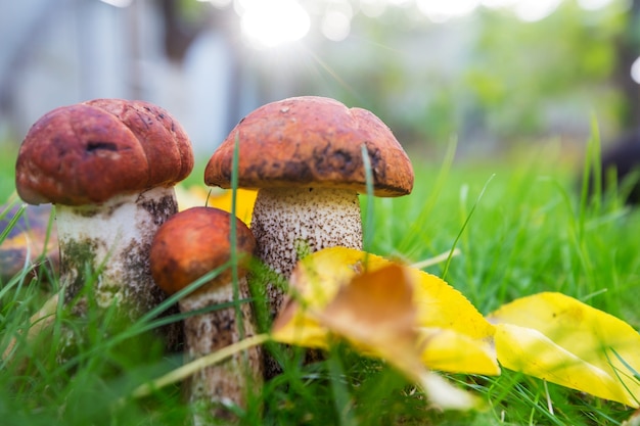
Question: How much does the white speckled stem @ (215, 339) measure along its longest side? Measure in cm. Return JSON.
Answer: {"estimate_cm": 5.1}

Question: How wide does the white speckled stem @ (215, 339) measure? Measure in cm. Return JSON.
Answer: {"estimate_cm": 2.9}

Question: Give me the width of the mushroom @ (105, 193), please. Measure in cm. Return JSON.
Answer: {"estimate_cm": 7.0}

